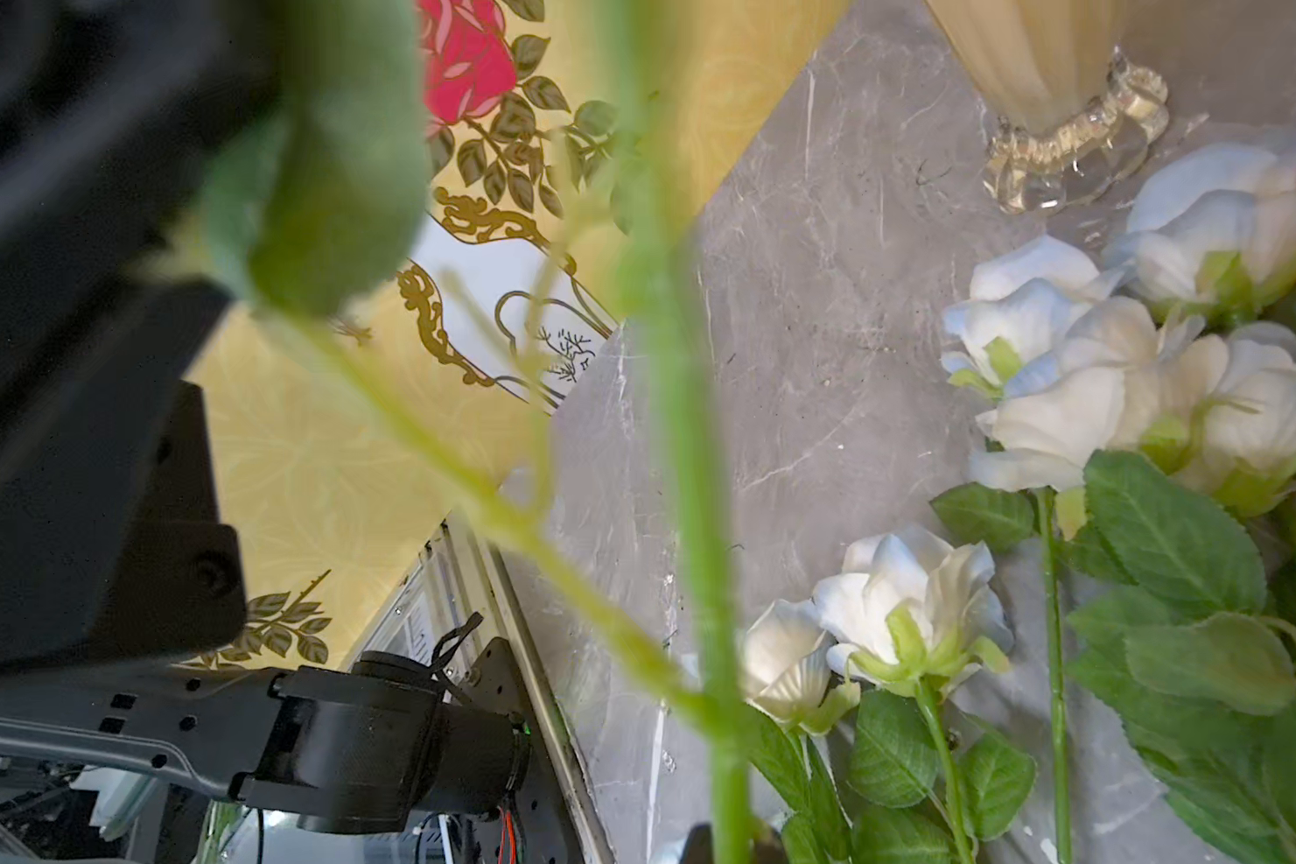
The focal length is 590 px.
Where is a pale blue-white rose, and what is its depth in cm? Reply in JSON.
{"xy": [911, 609], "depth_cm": 24.0}
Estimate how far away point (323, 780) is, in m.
0.30
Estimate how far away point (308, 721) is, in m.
0.31
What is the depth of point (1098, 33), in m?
0.27
